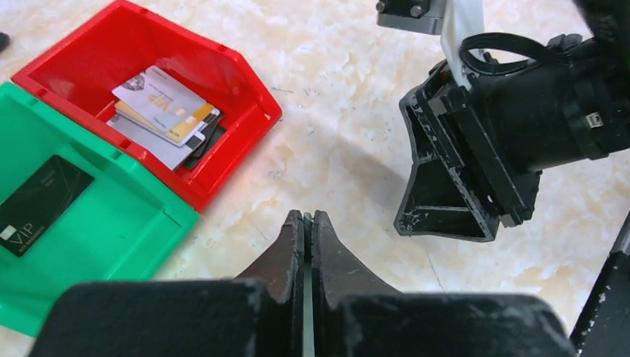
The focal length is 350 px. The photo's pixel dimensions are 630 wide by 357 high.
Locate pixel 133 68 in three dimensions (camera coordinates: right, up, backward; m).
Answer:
(-0.187, 0.113, -0.353)

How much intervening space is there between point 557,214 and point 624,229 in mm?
57

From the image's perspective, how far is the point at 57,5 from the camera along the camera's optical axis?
1.398 ft

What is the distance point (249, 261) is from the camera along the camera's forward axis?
0.952 feet

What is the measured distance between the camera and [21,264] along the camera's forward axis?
280 millimetres

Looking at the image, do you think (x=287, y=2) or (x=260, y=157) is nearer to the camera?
(x=260, y=157)

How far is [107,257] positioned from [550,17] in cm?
55.7

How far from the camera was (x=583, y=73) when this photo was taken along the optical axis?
15.8 centimetres

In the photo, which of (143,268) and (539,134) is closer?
(539,134)

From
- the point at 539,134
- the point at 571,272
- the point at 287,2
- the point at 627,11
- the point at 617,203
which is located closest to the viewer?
the point at 627,11

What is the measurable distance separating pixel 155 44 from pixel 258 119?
133 mm

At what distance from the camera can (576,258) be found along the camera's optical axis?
0.298 m

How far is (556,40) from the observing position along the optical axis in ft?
0.577

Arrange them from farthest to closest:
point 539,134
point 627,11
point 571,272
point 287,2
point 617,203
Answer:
point 287,2, point 617,203, point 571,272, point 539,134, point 627,11

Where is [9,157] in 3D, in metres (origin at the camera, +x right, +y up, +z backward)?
(-0.257, 0.018, -0.286)

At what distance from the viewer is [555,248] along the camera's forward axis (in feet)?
0.990

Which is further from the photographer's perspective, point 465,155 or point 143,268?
point 143,268

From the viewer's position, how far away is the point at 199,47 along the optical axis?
0.978 ft

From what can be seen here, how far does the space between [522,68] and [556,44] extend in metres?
0.018

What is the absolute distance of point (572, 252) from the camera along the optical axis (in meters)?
0.300

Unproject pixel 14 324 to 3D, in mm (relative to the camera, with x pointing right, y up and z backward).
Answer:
(-179, -87, -205)

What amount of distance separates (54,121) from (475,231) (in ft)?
0.981

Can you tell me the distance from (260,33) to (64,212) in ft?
0.907
